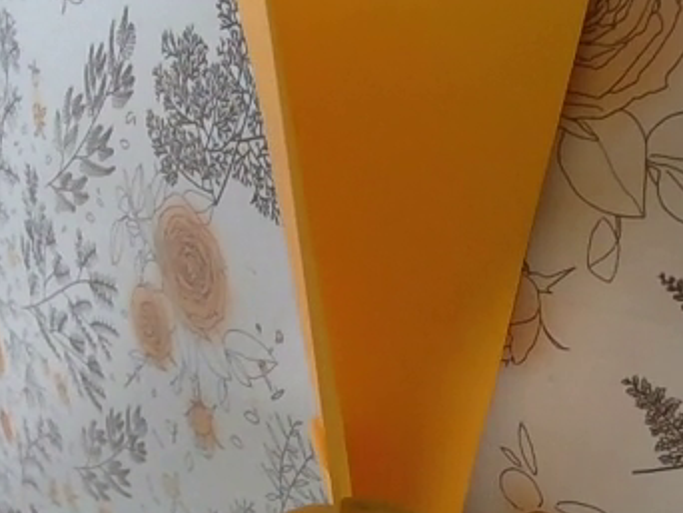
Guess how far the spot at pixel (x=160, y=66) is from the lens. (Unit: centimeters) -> 21.8cm
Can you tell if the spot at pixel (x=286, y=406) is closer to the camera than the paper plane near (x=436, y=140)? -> no
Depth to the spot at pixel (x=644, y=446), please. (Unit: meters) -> 0.127m
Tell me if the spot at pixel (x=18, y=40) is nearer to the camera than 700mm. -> yes
